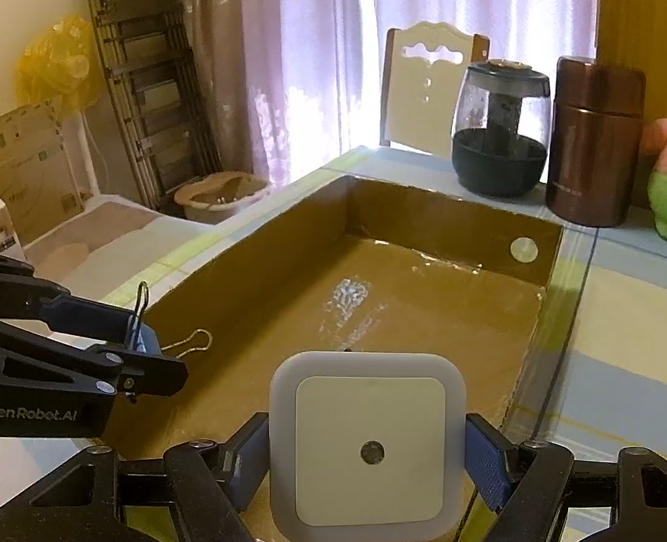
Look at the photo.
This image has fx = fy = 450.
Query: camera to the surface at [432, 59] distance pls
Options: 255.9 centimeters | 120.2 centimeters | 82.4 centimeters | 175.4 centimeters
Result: 120.2 centimeters
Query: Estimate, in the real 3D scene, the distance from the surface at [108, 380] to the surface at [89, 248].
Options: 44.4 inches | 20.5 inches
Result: 44.4 inches
